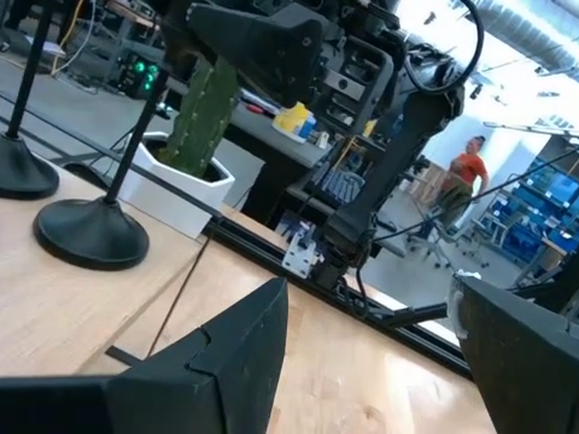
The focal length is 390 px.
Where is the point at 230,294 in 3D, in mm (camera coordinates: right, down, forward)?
(-83, 113, 575)

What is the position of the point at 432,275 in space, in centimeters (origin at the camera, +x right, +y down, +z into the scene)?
(151.7, 62.1, 399.9)

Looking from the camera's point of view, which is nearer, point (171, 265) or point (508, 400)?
point (508, 400)

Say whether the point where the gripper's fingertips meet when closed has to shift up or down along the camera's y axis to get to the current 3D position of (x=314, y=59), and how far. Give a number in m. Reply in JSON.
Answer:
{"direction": "up", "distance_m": 0.118}

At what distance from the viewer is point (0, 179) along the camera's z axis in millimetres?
269

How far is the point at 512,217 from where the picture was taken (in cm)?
470.2

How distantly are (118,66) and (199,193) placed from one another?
4.270m

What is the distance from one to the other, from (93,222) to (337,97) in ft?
0.581

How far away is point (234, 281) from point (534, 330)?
0.565m

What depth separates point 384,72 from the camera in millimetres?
237

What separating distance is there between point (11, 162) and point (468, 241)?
525.0 centimetres

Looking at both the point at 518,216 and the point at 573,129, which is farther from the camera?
the point at 518,216

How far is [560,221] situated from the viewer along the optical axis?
4480 millimetres

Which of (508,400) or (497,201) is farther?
(497,201)

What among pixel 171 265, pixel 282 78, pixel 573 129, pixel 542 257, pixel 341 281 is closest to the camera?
pixel 282 78

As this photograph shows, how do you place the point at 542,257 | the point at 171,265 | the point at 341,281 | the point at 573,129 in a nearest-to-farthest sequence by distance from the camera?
1. the point at 171,265
2. the point at 341,281
3. the point at 573,129
4. the point at 542,257

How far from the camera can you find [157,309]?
473 millimetres

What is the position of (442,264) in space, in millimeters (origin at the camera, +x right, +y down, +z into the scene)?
(1814, 566, 4469)

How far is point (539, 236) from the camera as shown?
4.585 meters

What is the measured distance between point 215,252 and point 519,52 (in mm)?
4303

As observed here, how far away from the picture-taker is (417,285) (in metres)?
3.501

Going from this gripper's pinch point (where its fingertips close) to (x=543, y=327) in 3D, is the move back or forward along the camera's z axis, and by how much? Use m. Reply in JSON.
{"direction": "back", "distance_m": 0.041}

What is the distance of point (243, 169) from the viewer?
1117 millimetres

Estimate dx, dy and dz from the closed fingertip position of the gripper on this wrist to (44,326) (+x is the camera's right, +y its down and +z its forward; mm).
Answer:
(-139, 32, 91)

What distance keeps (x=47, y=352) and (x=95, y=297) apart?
4.7 cm

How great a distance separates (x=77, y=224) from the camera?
259 millimetres

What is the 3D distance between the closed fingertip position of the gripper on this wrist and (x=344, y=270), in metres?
0.588
